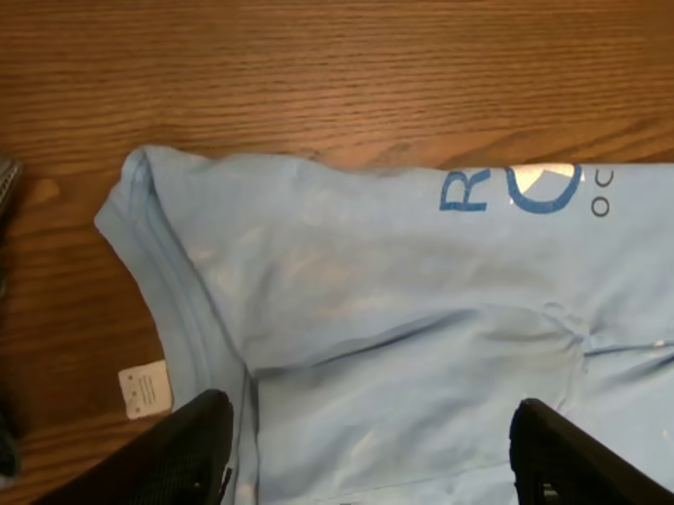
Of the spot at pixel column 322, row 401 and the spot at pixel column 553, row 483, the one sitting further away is the spot at pixel column 322, row 401.
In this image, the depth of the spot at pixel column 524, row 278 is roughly 280 millimeters.
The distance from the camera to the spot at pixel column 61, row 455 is 242 millimeters.
